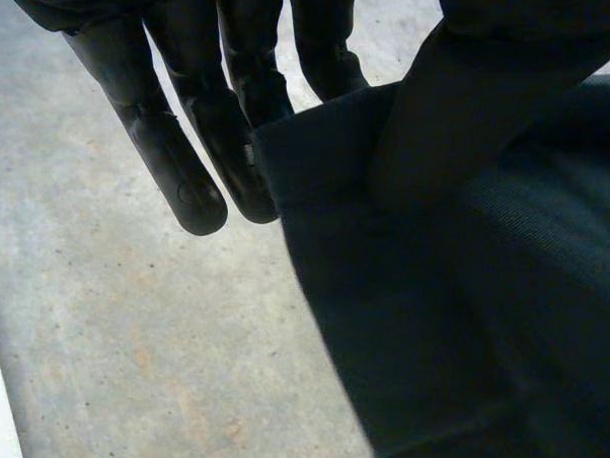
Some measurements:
Operator: What is the distance between point 223,439 and point 42,287, measured point to point? (in centimetres) Format: JSON
Robot: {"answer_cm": 43}
Operator: Not the pixel distance, the real one: how far is point 214,241 from point 78,449? (in centimetres) Format: JSON
Robot: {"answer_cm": 41}
Operator: From the camera, how far is point 42,287? (in centimetres) Format: JSON
Robot: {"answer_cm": 72}
Operator: From where this photo was taken, how far away is point 302,381? (in centimetres) Format: JSON
Robot: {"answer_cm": 71}
Operator: Point 20,330 — depth? (in centimetres) Format: JSON
Robot: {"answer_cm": 70}
Operator: Check: point 214,241 nearer than 100 cm to camera? Format: JSON
Robot: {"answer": true}
Operator: From the camera, how far is point 223,439? (in centimetres) Format: JSON
Robot: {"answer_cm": 67}
Operator: Length of the straight line joining point 20,330 and point 90,438? (in centimetres) Format: JSON
Robot: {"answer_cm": 23}
